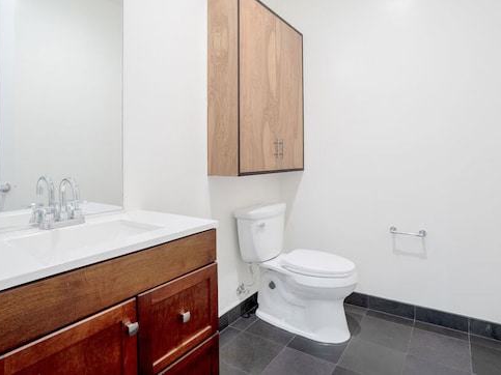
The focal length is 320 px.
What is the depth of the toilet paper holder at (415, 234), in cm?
217.2
